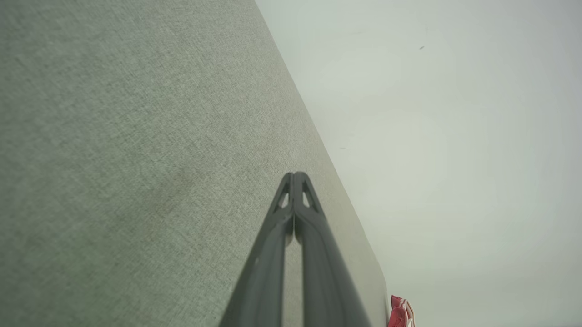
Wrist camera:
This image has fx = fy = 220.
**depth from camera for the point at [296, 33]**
19.9 in.

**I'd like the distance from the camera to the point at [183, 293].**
5.3 in.

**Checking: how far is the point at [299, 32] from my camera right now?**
19.8 in.

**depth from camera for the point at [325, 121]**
24.3 in.

